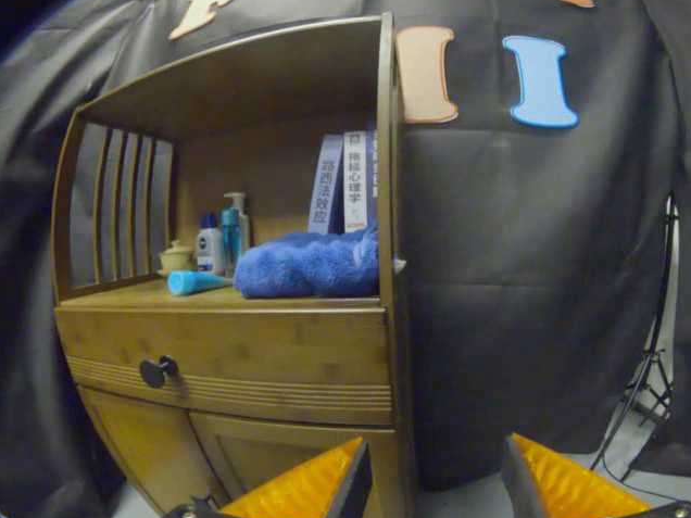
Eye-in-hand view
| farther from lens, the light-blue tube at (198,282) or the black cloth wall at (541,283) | the black cloth wall |
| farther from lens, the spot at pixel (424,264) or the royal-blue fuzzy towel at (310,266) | the spot at pixel (424,264) |
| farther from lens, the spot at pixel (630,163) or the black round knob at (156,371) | the spot at pixel (630,163) |
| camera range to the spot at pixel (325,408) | 35 cm |
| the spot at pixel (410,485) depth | 39 cm |
